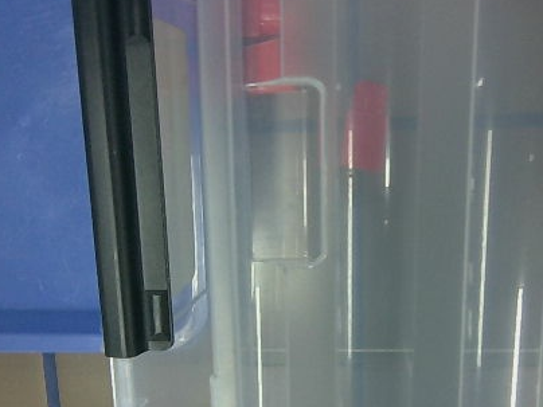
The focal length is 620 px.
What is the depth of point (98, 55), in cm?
27.2
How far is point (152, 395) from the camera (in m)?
0.332
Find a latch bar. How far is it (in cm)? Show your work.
Position in the image: (124, 168)
Endpoints: (87, 161), (160, 154)
Apparent size = sqrt((160 - 87)^2 + (161 - 154)^2) = 73 px
True size ≈ 3.3 cm
Distance = focal length * true size / apparent size = 620 * 3.3 / 73 = 28.0 cm
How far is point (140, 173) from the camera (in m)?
0.288
